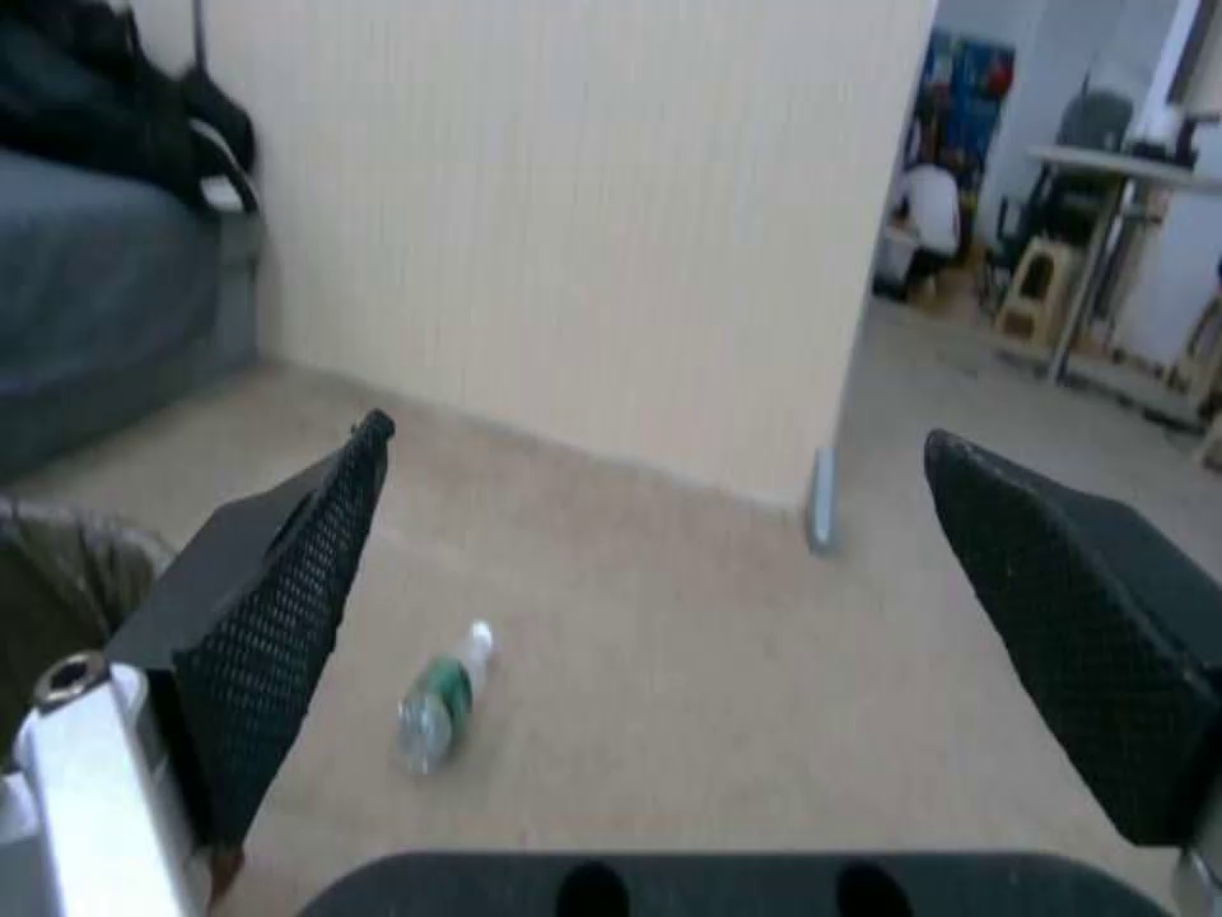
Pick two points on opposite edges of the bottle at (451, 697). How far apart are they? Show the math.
Physical span ≈ 5.8 cm
Endpoints: (419, 677), (470, 709)
Span in the image = √((470 - 419)² + (709 - 677)²) = 60 px
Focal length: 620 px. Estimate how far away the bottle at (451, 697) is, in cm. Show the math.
Depth = focal length × physical span / span in the image = 620 × 5.8 / 60 = 59.9 cm
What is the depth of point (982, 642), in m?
0.994
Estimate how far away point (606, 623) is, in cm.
85.5
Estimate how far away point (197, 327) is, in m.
1.096
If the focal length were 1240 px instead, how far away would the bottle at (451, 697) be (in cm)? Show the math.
Depth = focal length × physical span / span in the image = 1240 × 5.8 / 60 = 119.9 cm
